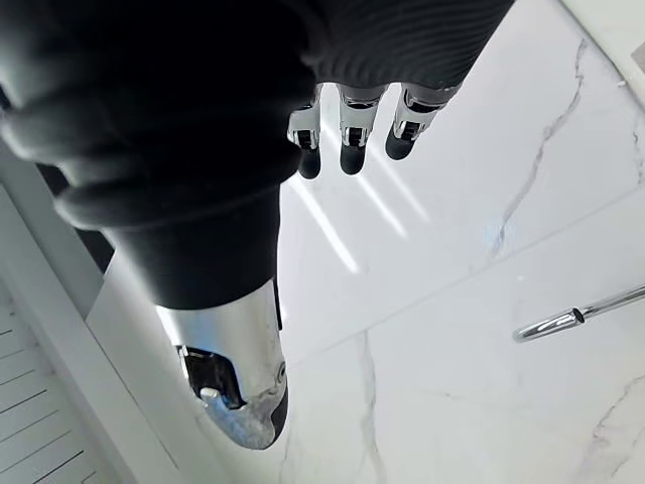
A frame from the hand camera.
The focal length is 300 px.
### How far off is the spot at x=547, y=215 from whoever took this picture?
52.0 cm

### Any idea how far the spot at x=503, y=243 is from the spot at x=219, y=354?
61.1 cm

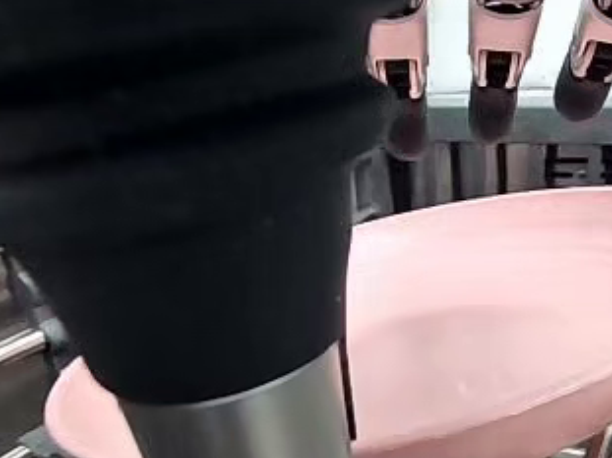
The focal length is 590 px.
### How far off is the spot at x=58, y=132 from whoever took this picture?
5.1 cm

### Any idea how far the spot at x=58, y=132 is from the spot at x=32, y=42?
0.6 cm

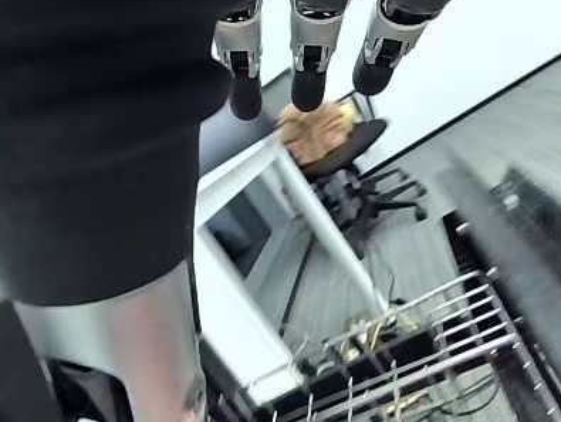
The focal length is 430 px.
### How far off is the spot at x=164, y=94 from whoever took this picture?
5.5 cm

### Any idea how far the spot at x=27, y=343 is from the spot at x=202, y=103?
28.5 cm

